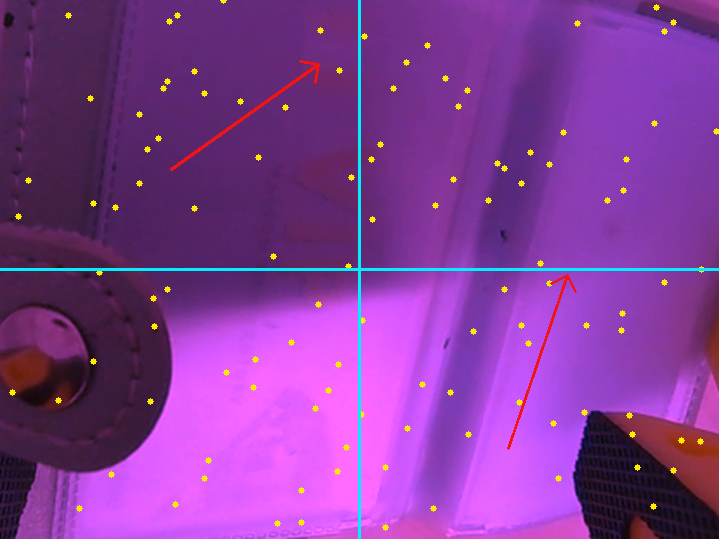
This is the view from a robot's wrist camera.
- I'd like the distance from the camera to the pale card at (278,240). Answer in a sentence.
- The pale card at (278,240) sits about 0.103 metres away.
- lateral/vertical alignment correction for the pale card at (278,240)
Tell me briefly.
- 0.004 metres left and 0.020 metres up, then it's aligned.
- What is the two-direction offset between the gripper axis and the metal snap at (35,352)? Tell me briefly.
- Approximately 0.025 metres left and 0.032 metres up.
